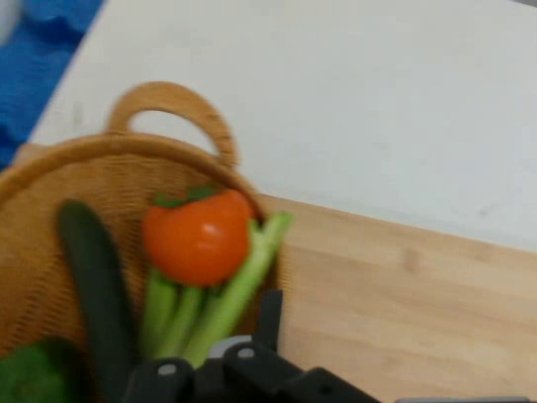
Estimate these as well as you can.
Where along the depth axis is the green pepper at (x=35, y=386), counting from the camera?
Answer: 41.1 cm
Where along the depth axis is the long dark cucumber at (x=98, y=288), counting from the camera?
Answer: 45.7 cm
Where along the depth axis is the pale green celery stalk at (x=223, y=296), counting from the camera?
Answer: 46.7 cm
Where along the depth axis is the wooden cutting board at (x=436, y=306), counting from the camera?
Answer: 53.4 cm
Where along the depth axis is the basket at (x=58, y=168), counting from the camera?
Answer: 49.8 cm
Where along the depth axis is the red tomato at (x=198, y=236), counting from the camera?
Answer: 43.8 cm
